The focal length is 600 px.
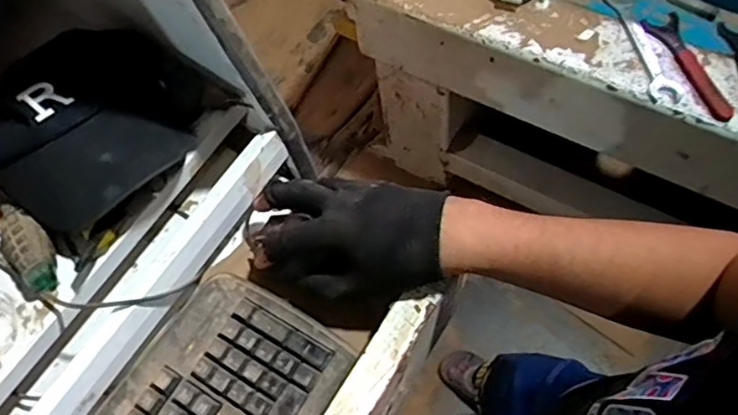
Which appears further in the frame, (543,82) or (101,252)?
(543,82)

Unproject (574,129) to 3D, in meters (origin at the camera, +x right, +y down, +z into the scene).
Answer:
(0.416, -0.158, 1.197)

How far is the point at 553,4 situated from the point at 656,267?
32.03 inches

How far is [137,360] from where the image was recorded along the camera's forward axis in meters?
0.52

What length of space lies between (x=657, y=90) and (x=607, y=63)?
101mm

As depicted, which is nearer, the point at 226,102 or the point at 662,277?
the point at 662,277

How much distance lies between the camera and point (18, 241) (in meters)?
0.51

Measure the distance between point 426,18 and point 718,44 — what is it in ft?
1.76

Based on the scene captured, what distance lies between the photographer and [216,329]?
0.52 metres

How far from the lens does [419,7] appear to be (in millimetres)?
1185

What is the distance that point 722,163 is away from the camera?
1026mm

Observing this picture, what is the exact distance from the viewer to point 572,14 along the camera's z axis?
1.12 metres

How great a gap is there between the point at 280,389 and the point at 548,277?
233 mm

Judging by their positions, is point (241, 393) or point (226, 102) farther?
point (226, 102)

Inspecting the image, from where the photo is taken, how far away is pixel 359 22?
130.4cm

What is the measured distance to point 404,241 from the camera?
450 mm

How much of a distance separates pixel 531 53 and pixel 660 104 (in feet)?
0.81

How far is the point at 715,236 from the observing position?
47.9 centimetres

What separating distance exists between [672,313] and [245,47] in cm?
39.6

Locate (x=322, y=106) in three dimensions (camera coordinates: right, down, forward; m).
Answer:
(-0.161, -0.353, 2.092)

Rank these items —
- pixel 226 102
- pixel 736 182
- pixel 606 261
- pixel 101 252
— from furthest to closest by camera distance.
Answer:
pixel 736 182 → pixel 226 102 → pixel 101 252 → pixel 606 261

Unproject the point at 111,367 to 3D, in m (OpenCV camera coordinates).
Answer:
(-0.204, 0.127, 0.486)

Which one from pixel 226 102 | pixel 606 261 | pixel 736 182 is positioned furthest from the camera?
pixel 736 182
